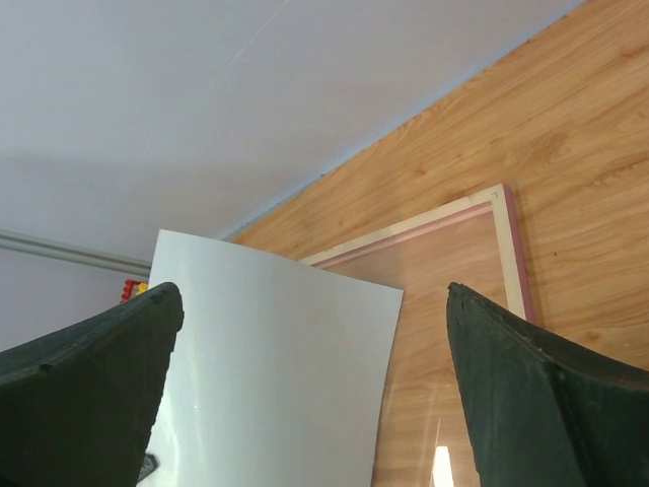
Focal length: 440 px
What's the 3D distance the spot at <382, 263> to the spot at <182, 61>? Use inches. Approximately 13.7 inches.
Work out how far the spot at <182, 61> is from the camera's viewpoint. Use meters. Approximately 0.505 meters.
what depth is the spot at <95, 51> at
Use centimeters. Approximately 48.7 centimeters.
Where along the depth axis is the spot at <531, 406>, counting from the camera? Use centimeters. Approximately 8.4 centimeters.
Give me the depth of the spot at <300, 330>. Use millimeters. Approximately 479 millimeters.
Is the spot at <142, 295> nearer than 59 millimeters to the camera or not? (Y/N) N.
